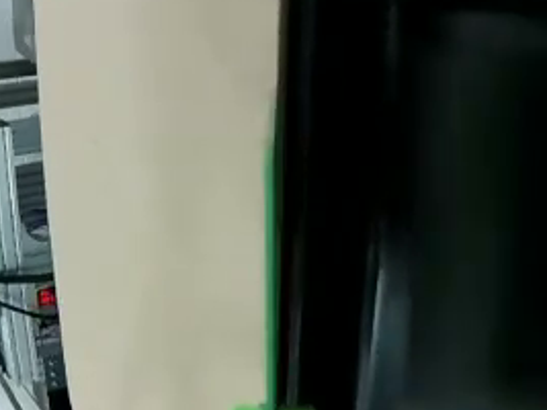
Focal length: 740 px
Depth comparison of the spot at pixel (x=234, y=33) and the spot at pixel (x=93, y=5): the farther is the spot at pixel (x=93, y=5).
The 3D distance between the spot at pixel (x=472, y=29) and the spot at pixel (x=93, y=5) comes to 10.4 inches.
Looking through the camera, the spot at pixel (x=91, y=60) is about 15.8 inches away.
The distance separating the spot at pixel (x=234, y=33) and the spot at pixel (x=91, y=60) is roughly 6.2 inches.
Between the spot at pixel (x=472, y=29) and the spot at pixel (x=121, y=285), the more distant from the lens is the spot at pixel (x=121, y=285).
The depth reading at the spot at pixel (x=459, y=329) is 7.8 inches.
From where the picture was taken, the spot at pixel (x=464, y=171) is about 7.4 inches away.
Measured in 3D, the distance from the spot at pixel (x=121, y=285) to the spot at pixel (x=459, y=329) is 10.5 inches.
